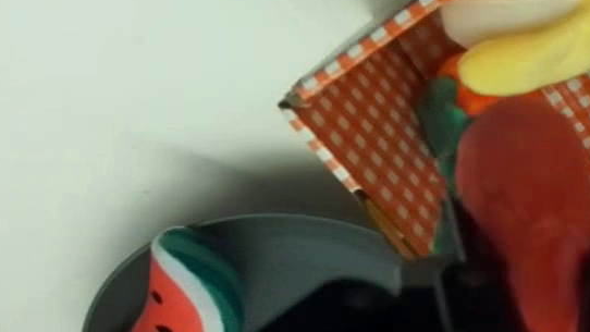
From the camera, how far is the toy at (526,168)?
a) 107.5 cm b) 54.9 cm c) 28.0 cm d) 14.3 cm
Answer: d
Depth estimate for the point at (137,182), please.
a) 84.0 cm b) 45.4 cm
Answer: b
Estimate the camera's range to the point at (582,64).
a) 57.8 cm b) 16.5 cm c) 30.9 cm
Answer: c
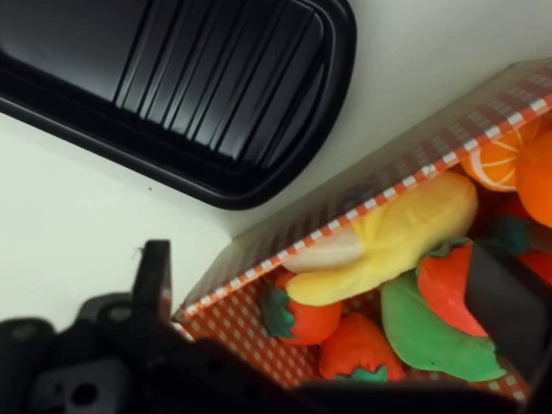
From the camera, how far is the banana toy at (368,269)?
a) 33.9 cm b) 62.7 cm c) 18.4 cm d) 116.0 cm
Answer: a
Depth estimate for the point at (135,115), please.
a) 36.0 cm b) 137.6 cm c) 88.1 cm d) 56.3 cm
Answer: a
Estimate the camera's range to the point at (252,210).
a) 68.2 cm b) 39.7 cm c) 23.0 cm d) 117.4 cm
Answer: b
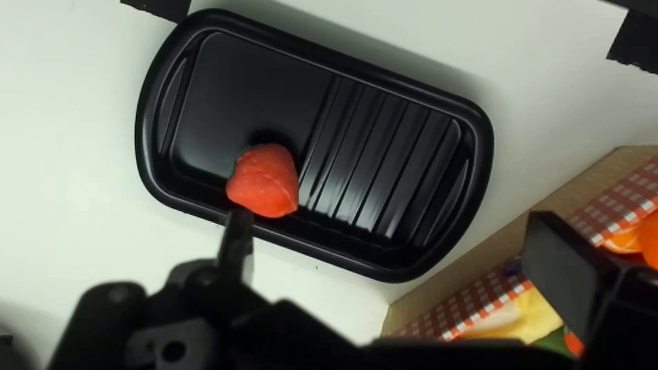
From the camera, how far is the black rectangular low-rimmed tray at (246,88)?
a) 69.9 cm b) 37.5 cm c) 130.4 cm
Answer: b
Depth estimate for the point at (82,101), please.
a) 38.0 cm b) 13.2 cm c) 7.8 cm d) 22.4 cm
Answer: a
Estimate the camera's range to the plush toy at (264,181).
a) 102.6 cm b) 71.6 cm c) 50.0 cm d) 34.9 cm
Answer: d
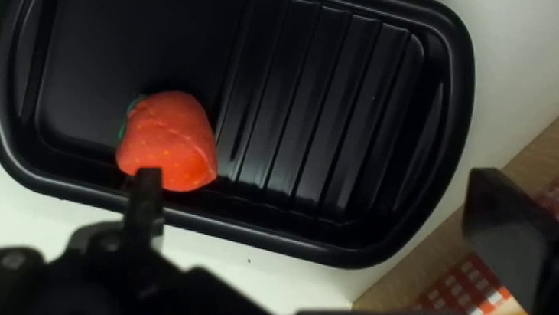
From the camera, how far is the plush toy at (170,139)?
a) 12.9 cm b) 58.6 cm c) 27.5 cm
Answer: c
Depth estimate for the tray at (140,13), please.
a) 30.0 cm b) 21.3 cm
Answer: a
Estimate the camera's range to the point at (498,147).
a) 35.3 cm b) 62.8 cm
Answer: a
